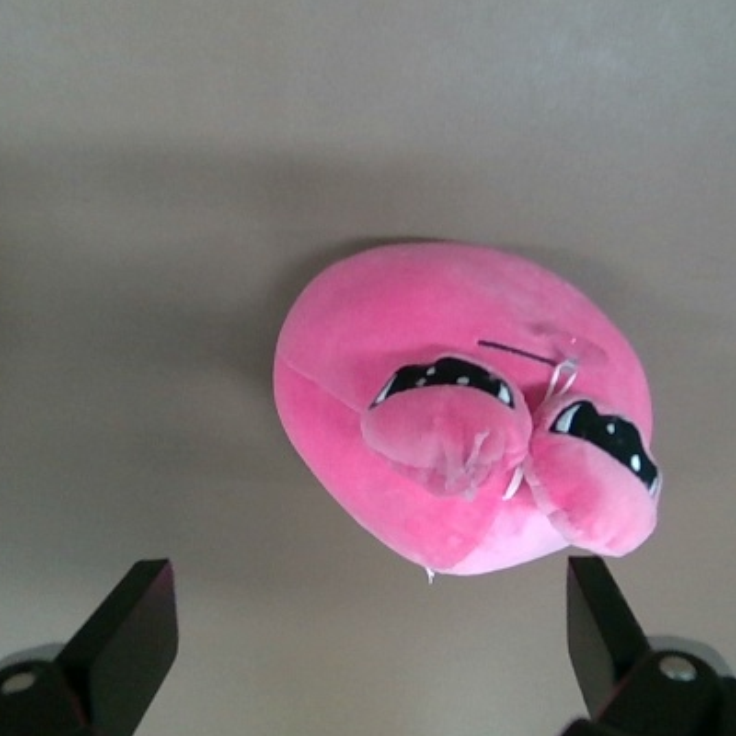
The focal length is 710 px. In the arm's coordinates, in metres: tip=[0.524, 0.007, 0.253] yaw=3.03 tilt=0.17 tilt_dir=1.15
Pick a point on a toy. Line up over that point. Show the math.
Toy: pixel (451, 405)
Going straight down, the gripper lands at: (395, 431)
Offset right in the image ≈ 0.019 m
Offset up in the image ≈ 0.010 m
Image right, in the arm's axes = (cos(yaw), sin(yaw)) = (cos(3.03), sin(3.03)) = (-0.994, 0.111)
Image up, in the arm's axes = (-sin(yaw), cos(yaw)) = (-0.111, -0.994)
Move = offset right × image right + offset up × image up = 0.019 × (-0.994, 0.111) + 0.010 × (-0.111, -0.994) = (-0.020, -0.008) m
Target = tip + move = (0.524, 0.007) + (-0.020, -0.008) = (0.504, -0.001) m
Length of the move = √((-0.020)² + (-0.008)²) = 0.022 m
Lined up before the move (within 0.02 m)? 0.022 ≥ 0.02, so no
